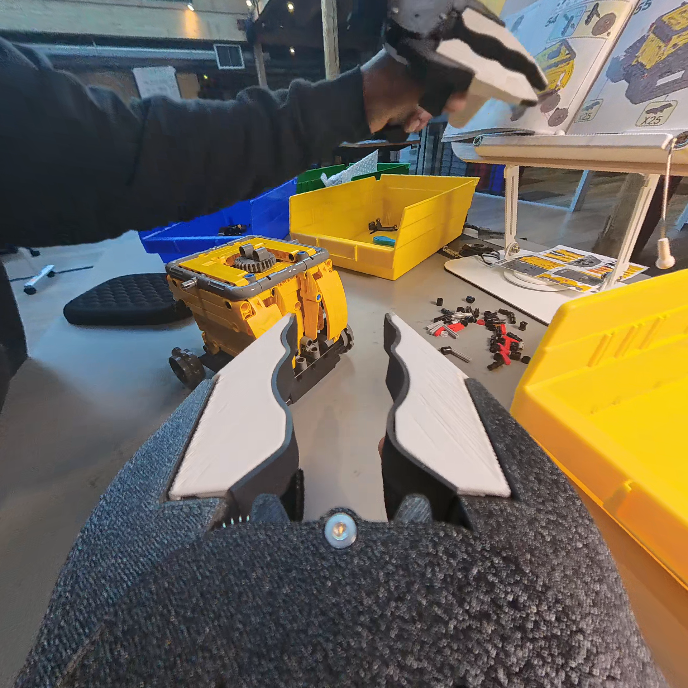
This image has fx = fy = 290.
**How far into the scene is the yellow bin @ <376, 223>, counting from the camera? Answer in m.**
About 0.65 metres.

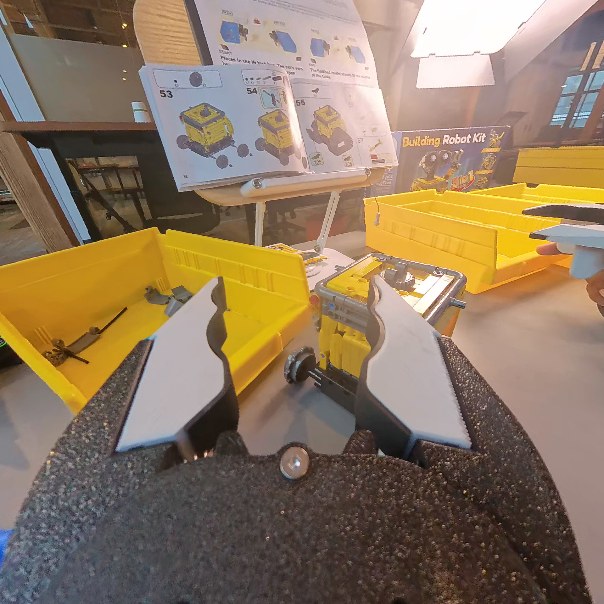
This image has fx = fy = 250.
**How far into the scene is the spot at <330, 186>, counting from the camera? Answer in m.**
About 0.39 metres.

